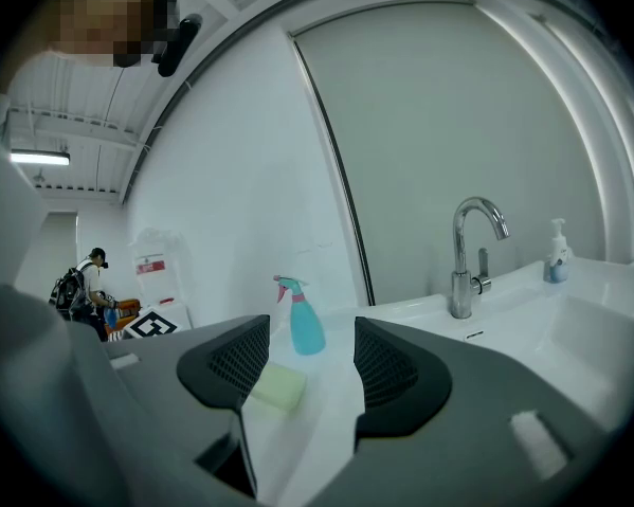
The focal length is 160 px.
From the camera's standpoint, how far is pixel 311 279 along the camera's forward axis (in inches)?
18.80

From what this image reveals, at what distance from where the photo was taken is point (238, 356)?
0.07 m

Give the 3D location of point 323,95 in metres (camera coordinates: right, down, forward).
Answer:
(0.033, -0.700, 0.525)

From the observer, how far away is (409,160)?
45.5 cm

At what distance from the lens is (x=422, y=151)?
433 mm

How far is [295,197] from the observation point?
0.47 metres

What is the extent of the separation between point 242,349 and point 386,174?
1.958 ft

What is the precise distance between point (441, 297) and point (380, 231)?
27.8 cm

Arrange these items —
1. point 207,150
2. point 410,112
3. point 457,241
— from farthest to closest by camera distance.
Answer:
point 207,150
point 410,112
point 457,241

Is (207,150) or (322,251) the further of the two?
(207,150)

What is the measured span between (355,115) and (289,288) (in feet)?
2.21

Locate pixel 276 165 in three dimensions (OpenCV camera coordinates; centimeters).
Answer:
(-13.6, -29.8, 48.8)

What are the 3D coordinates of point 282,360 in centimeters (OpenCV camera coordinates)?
(-8.1, 25.5, 34.0)

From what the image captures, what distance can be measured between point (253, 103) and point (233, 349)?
872 mm

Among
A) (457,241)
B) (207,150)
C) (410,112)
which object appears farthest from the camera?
(207,150)

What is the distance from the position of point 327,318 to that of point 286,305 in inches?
6.12

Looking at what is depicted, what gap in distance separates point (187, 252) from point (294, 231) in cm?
72.1

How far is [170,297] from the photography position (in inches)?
30.53

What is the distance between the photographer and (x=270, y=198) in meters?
0.51

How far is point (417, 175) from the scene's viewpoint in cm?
45.2

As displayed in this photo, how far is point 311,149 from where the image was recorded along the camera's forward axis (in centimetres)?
43.7

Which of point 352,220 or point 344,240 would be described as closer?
point 344,240
